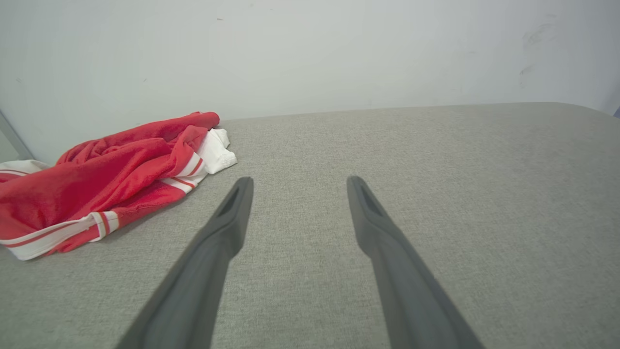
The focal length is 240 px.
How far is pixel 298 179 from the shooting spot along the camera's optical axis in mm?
281

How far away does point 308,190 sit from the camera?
26.4 centimetres

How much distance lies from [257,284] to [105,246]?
152 mm

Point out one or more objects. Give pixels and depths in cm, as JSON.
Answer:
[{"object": "garment", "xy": [96, 180], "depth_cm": 24.0}]

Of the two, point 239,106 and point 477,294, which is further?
point 239,106

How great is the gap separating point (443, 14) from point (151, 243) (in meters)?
0.73

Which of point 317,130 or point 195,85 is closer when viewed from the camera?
point 317,130

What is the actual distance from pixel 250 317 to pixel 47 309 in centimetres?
16.1

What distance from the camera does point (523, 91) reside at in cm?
70.0

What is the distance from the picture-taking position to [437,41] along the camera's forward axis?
23.44 inches

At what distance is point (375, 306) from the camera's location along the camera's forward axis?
170 millimetres

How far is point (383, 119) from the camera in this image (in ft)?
1.34

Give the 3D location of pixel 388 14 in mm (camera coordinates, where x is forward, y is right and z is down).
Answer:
(552, 191, -357)

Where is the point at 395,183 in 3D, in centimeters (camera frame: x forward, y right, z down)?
(26.8, 10.0, 1.9)

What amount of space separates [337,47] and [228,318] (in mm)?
589

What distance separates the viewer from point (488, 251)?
0.20 meters

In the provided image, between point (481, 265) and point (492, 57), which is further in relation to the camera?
point (492, 57)

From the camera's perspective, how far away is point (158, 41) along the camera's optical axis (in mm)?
534
